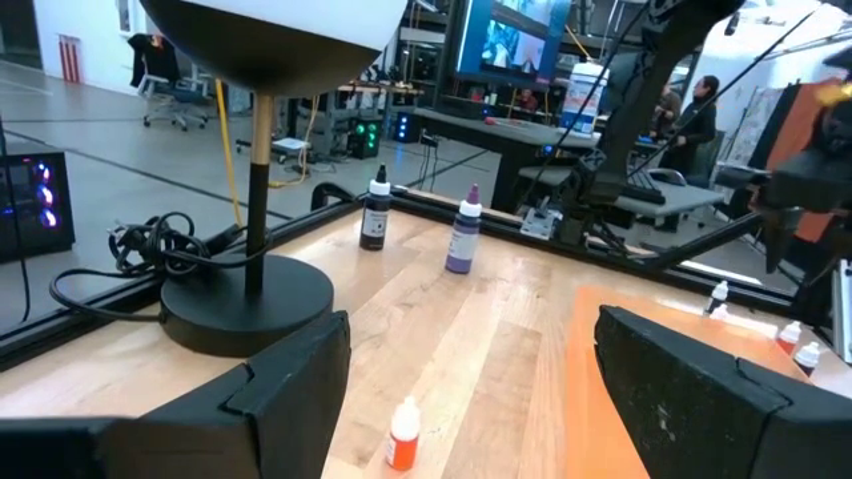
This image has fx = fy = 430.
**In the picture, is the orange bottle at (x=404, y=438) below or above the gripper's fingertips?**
Below.

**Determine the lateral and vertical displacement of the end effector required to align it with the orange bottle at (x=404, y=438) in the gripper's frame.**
Left: 27 mm, then down: 154 mm.

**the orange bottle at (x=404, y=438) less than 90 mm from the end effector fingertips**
No.

